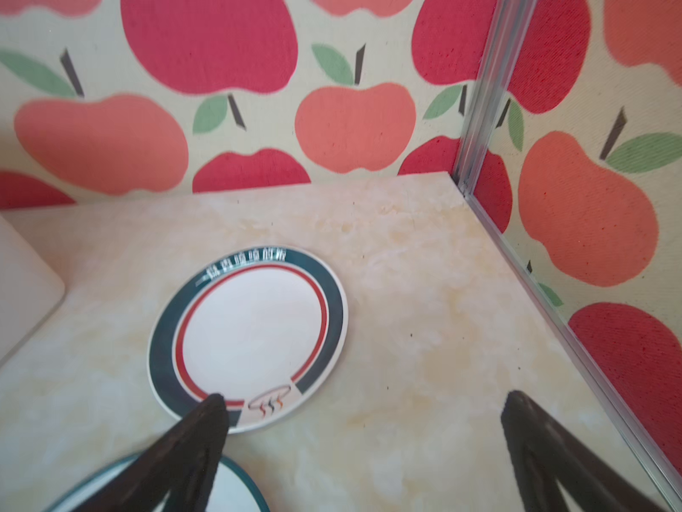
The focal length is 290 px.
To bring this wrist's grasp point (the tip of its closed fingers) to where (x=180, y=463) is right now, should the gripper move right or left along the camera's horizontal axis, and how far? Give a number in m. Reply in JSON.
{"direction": "left", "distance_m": 0.047}

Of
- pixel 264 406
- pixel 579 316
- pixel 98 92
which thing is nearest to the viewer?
pixel 264 406

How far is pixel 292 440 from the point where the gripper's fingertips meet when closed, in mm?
160

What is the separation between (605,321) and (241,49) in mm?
516

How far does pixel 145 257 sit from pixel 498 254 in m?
0.415

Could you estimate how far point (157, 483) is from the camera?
2.76 inches

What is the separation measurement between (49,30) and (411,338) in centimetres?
49.0

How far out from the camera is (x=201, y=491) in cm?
8.7

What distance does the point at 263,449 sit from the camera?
22.3cm

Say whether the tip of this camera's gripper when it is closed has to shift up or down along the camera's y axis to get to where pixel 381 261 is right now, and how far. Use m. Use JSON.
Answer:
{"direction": "up", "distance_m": 0.041}

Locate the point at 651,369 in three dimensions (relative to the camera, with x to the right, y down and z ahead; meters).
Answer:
(0.293, 0.100, 0.249)

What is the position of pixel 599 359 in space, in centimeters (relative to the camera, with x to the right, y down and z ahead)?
(29.2, 10.9, 30.1)

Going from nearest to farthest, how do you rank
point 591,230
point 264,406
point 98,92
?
point 264,406 → point 591,230 → point 98,92

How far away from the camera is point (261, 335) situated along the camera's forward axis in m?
0.281

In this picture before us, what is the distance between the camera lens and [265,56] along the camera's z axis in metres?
0.364

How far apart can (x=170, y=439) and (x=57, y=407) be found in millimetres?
256

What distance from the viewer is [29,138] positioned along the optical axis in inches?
15.62

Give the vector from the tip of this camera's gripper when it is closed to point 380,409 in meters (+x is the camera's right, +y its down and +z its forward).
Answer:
(0.026, 0.070, 0.141)

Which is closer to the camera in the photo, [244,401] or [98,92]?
[244,401]

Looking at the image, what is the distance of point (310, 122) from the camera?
424mm

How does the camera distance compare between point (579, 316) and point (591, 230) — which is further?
point (579, 316)

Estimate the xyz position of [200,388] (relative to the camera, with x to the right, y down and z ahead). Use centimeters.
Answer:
(-11.5, 10.2, 25.2)

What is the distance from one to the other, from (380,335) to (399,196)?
0.680ft

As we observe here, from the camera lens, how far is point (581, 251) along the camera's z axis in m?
0.309

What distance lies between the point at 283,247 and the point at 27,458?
0.779 feet

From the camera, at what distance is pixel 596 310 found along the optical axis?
29.9 cm

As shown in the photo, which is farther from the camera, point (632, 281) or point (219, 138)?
point (219, 138)
